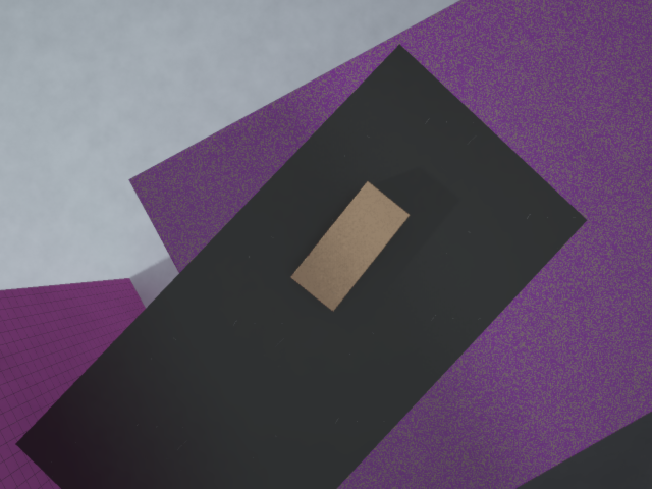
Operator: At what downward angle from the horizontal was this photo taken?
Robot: about 88 deg
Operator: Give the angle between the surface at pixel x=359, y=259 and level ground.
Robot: about 0 deg
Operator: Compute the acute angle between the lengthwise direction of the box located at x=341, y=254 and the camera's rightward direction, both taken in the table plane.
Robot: about 51 deg
